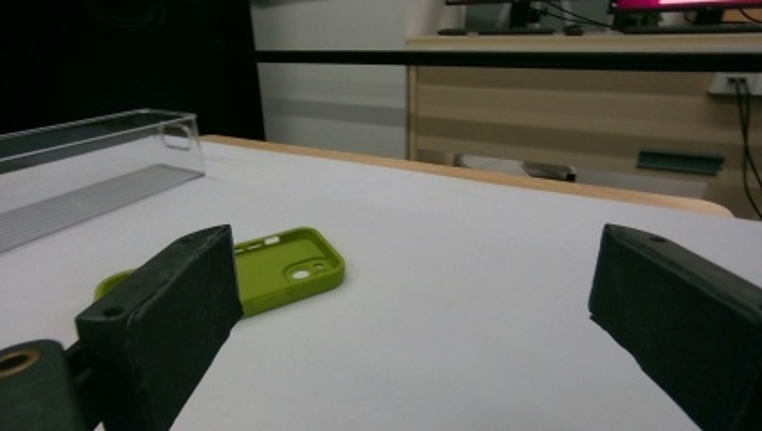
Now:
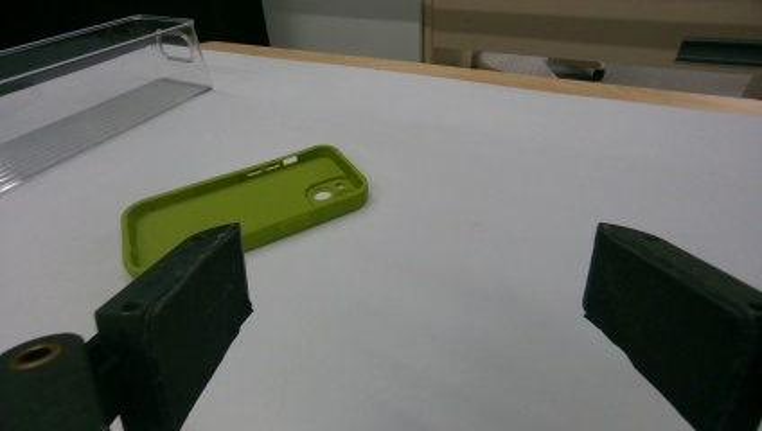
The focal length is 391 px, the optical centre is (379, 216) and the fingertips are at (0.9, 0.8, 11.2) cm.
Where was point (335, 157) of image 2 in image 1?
[315, 239]
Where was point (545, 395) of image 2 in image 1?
out of view
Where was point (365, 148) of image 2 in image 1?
[345, 231]
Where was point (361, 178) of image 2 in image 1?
[339, 258]
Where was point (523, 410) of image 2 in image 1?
out of view
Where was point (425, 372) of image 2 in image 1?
out of view
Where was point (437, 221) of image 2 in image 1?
[411, 301]
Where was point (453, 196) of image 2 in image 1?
[428, 278]
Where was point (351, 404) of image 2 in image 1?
out of view
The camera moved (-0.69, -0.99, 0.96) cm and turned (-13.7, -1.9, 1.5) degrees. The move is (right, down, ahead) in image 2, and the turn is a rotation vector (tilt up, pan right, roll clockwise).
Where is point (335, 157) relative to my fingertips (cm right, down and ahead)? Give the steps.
In image 1: (315, 239)
Lens distortion: small, but there's too little parallax to triangulate reliably
Depth ~ 30.0 cm
Right of the camera = (x - centre x) * depth / focal length = (335 - 379) * 30.0 / 391 = -3.4 cm
Down from the camera = (y - centre y) * depth / focal length = (157 - 216) * 30.0 / 391 = -4.5 cm
Offset = (right, down, depth) - fingertips = (-3.4, -4.5, 30.0) - (0.9, 0.8, 11.2) = (-4.3, -5.3, 18.8) cm
Would closing now pinch that exact spot? no
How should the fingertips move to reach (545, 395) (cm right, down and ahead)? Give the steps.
In image 1: out of view, so can't triangulate
Depth ~ 15.8 cm
Right of the camera = (x - centre x) * depth / focal length = (545 - 379) * 15.8 / 391 = 6.7 cm
Down from the camera = (y - centre y) * depth / focal length = (395 - 216) * 15.8 / 391 = 7.2 cm
Offset = (right, down, depth) - fingertips = (6.7, 7.2, 15.8) - (0.9, 0.8, 11.2) = (5.8, 6.4, 4.6) cm
Would closing now pinch that exact spot? no
